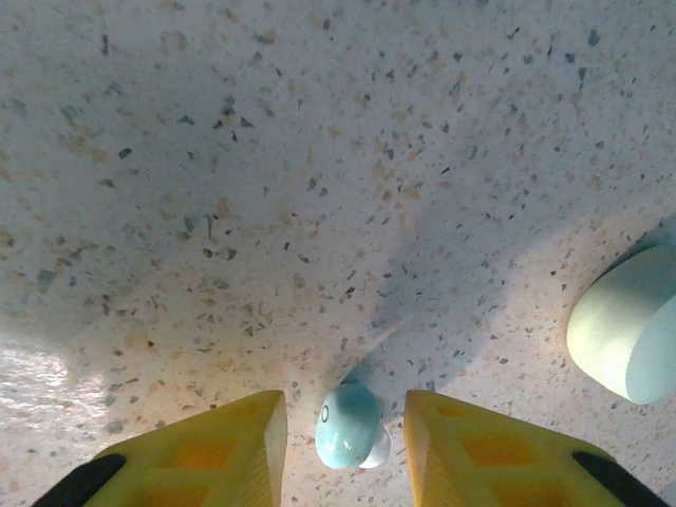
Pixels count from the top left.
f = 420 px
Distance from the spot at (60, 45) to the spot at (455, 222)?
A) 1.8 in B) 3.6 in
B

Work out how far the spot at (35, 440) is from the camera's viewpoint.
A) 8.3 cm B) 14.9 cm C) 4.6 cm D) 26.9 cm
A

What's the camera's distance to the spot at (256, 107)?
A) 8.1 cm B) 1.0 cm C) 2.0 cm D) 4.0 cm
A

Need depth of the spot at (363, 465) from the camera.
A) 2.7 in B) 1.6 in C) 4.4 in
C

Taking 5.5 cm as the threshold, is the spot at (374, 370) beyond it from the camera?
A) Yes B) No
A

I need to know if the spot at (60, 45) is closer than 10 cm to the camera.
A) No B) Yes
B

